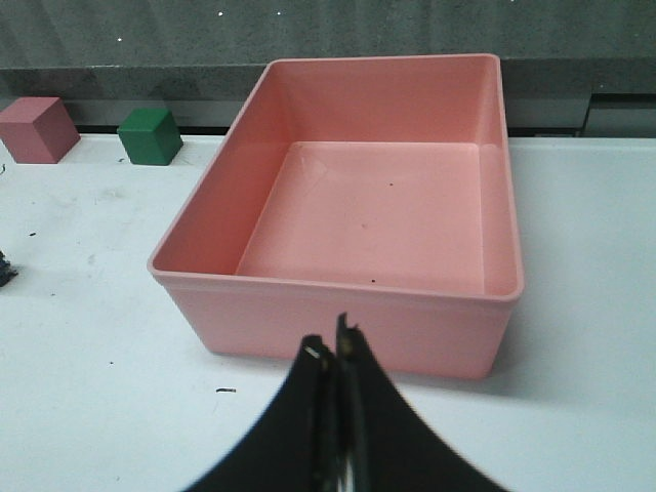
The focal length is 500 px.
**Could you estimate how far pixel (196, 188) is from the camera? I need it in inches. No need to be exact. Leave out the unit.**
16

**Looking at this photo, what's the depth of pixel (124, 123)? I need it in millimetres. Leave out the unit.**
596

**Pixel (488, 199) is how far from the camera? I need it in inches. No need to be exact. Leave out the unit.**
18

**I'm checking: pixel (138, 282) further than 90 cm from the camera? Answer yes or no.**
No

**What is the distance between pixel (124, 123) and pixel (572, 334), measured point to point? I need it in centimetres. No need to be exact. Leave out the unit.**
51

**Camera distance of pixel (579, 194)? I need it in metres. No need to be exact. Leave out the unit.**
0.49

